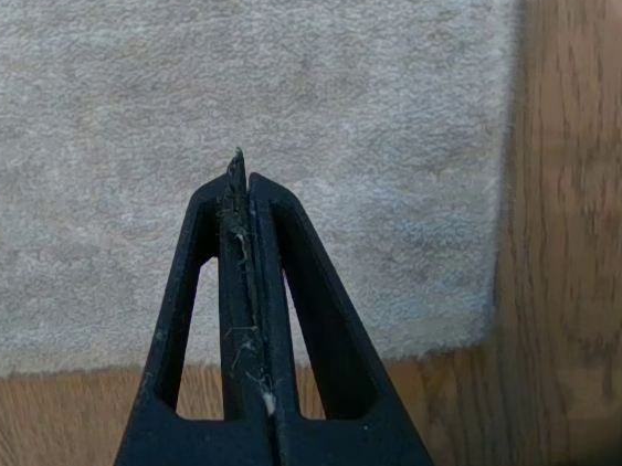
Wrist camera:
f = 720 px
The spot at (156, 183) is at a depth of 18.2 inches.
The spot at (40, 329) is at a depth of 19.2 inches.
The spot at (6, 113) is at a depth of 17.1 inches.
